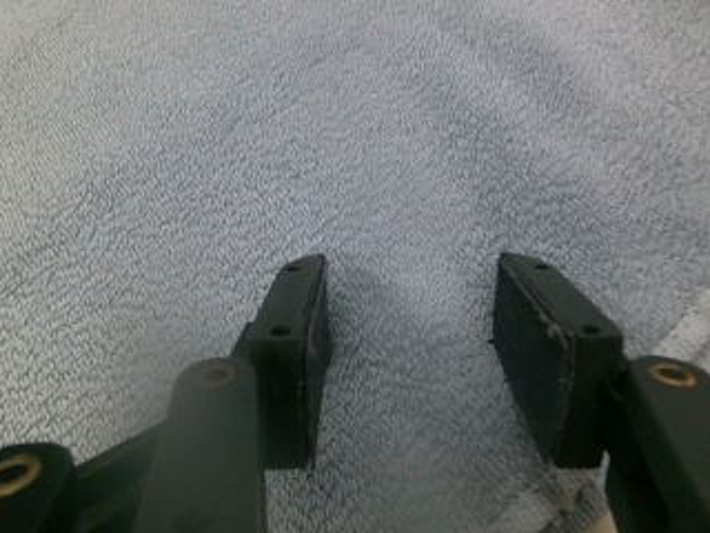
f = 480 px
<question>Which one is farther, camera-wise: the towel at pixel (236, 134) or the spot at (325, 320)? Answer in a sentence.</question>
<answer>The towel at pixel (236, 134), it's more distant.</answer>
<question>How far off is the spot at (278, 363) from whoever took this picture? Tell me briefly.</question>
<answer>Close to 7.5 cm.</answer>
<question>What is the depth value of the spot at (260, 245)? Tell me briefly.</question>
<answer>Looks like 14.0 cm.</answer>
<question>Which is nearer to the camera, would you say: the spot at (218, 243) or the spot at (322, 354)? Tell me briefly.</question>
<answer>The spot at (322, 354), I think.</answer>
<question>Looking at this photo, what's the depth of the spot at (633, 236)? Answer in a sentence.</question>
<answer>It's roughly 11.9 cm from the lens.</answer>
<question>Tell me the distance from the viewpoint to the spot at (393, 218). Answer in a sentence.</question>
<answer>It's roughly 13.8 cm from the lens.</answer>
